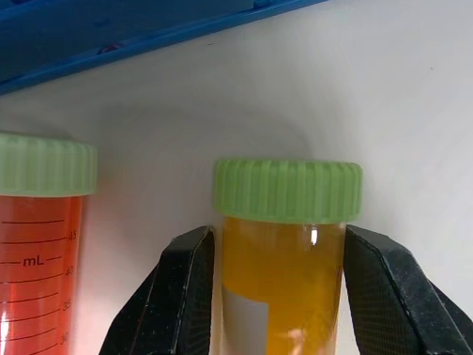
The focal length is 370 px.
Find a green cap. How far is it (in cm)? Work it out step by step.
Position in the image: (260, 191)
Opposite edges: (286, 223), (288, 161)
Size in the image = √((288 − 286)² + (223 − 161)²) = 62 px
Real size ≈ 1.5 cm
Distance = focal length × real size ÷ size in the image = 370 × 1.5 ÷ 62 = 9.0 cm
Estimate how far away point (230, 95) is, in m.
0.099
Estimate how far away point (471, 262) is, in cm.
10.3
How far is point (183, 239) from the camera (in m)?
0.095
